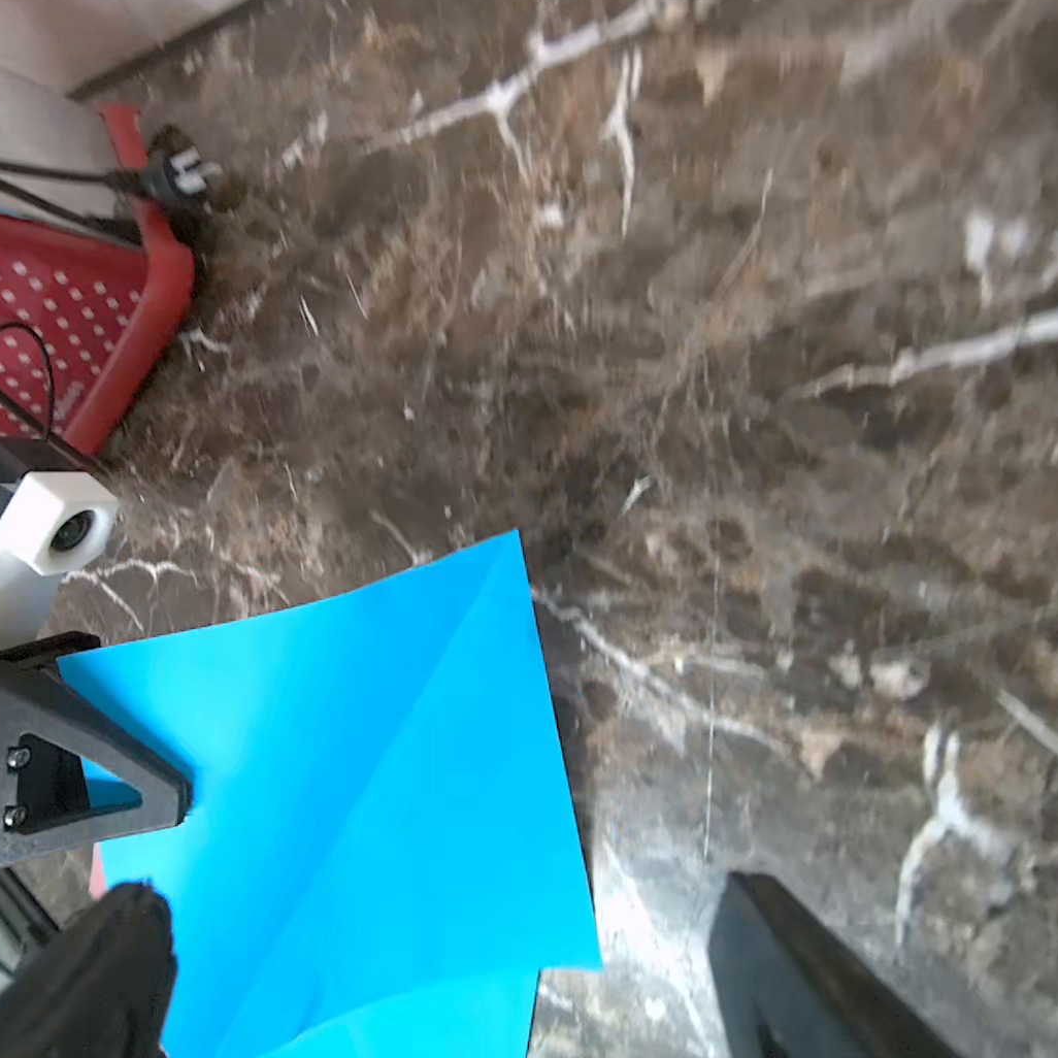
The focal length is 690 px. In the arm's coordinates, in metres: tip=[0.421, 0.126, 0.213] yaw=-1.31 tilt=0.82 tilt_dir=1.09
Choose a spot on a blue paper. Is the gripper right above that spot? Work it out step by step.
Blue paper: pixel (366, 871)
Where the gripper would land: (789, 695)
Error right in the picture ≈ -0.112 m
Error up in the picture ≈ -0.055 m
Picture right, in the arm's axes = (cos(yaw), sin(yaw)) = (cos(-1.31), sin(-1.31)) = (0.258, -0.966)
Picture up, in the arm's axes = (-sin(yaw), cos(yaw)) = (0.966, 0.258)
Move = error right * picture right + error up * picture up = -0.112 * (0.258, -0.966) + (-0.055) * (0.966, 0.258) = (-0.082, 0.094) m
Target = tip + move = (0.421, 0.126) + (-0.082, 0.094) = (0.339, 0.220) m
Length of the move = sqrt((-0.082)^2 + 0.094^2) = 0.125 m
Lined up (within 0.02 m)? 0.125 >= 0.02, so no
